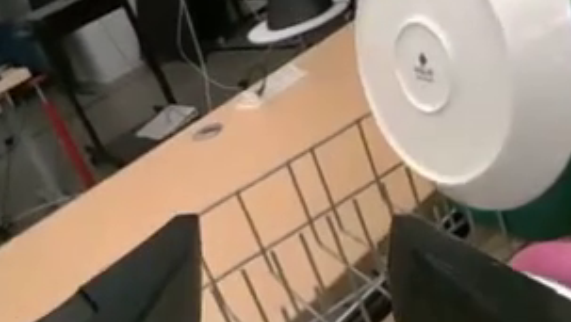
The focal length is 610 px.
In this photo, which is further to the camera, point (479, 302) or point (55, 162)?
point (55, 162)

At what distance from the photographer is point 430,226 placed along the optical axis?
3.97 inches

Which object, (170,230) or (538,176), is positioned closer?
(170,230)

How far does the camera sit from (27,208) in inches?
125.11

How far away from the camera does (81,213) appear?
47.01 inches

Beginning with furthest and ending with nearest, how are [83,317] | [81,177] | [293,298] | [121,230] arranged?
[81,177] > [121,230] > [293,298] > [83,317]

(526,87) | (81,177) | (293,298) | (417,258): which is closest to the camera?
(417,258)

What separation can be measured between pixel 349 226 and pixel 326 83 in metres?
0.621

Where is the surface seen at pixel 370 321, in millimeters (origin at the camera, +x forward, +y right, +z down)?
(615, 81, 157)

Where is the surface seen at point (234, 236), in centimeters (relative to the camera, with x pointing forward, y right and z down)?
(90.3, -7.7, 11.0)

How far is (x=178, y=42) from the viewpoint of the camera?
4553mm

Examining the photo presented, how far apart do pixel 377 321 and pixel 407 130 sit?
258 millimetres

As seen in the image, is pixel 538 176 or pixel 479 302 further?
pixel 538 176

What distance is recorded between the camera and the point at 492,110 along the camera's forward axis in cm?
38.9

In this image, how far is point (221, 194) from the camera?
1.044 meters

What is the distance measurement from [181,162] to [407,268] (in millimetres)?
1185

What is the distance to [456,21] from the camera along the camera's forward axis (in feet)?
1.295

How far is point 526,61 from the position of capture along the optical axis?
0.364m

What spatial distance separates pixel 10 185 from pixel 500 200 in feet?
11.175

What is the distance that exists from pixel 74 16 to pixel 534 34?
3.128 m

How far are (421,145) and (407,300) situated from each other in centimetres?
37.5

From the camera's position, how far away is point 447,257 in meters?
0.087

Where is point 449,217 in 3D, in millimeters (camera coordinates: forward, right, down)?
(753, 194, 67)
